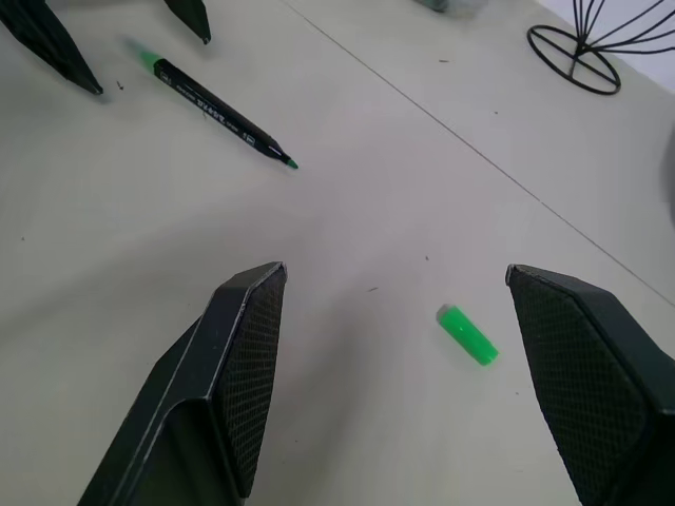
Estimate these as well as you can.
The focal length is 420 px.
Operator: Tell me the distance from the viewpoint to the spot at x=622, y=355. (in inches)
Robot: 2.4 inches.
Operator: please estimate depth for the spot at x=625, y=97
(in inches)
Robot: 21.3 inches.
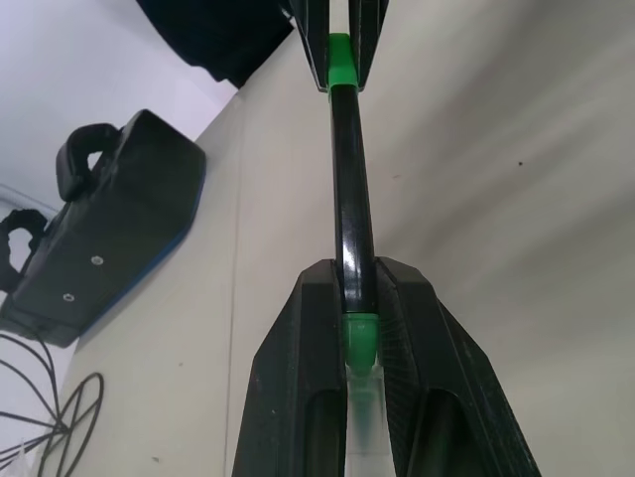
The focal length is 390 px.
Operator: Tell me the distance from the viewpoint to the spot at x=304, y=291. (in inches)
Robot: 3.1 inches.
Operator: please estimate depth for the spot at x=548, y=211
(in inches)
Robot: 6.4 inches.
